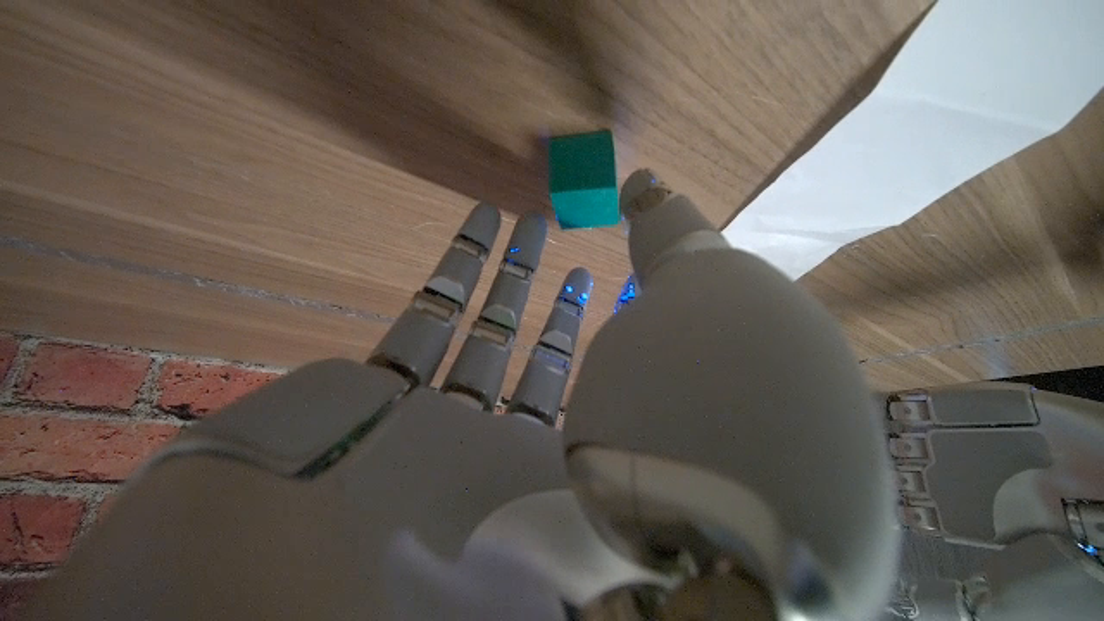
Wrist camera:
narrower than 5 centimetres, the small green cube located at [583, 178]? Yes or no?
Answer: Yes
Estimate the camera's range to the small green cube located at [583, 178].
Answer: Maybe 15.0 centimetres.
